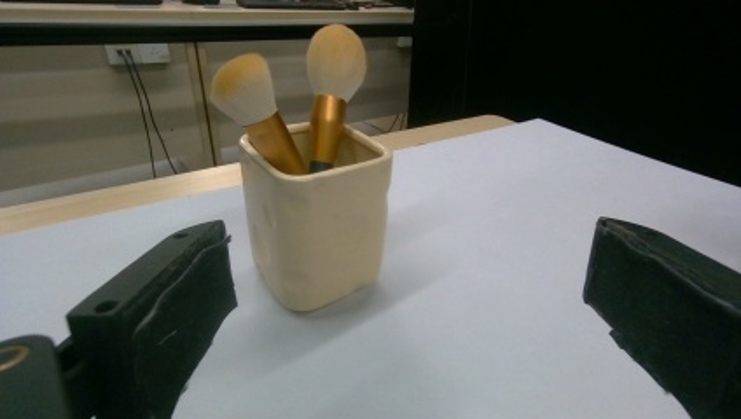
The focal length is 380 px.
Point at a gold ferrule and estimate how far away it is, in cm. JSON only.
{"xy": [268, 135], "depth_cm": 20.7}
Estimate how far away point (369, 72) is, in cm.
176.9
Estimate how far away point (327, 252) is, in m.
0.238
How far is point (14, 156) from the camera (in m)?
1.099
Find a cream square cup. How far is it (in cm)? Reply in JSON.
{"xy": [317, 213], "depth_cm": 21.8}
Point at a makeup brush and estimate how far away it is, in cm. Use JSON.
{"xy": [243, 96], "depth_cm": 18.7}
